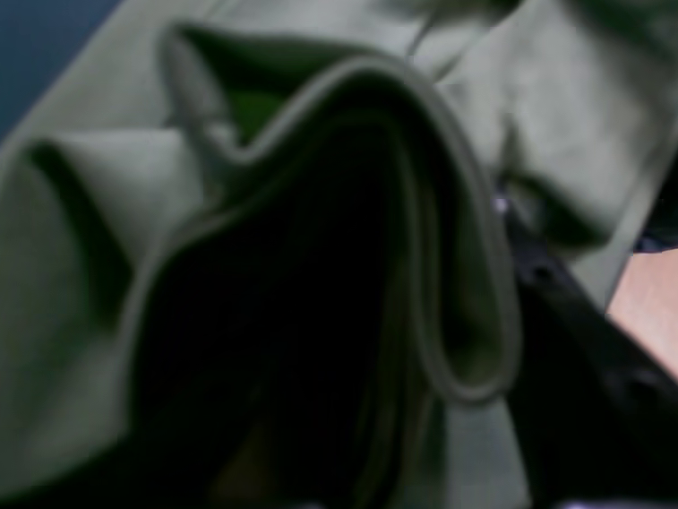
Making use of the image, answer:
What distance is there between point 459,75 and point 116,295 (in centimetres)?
12.4

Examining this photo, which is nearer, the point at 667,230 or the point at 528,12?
the point at 528,12

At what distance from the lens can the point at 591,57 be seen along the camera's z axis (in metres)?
0.177

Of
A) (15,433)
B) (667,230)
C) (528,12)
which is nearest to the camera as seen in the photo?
(15,433)

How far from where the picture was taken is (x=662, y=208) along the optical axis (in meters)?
0.927

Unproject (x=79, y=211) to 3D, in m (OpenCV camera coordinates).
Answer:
(-0.061, -0.011, 0.133)

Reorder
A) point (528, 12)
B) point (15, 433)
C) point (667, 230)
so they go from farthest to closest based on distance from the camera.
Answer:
point (667, 230), point (528, 12), point (15, 433)

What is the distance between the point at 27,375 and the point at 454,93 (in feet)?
0.463

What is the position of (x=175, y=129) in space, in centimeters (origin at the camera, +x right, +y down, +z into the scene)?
(-4.2, -3.3, 14.0)

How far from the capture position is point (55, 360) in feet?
0.417

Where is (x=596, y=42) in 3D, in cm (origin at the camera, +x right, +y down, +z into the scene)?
(10.4, -8.7, 17.9)

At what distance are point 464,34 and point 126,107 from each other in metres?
0.114

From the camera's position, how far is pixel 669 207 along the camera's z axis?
2.986 feet

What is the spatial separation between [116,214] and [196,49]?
0.050m

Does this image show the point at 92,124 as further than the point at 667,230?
No

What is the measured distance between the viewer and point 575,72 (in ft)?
0.570

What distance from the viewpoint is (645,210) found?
0.573 feet

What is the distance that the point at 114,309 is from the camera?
0.427 feet

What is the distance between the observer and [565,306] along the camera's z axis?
0.072m

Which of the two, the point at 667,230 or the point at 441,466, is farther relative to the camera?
the point at 667,230

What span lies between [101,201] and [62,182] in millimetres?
13

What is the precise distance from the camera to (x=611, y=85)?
178 millimetres

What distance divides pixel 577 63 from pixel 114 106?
0.160 meters
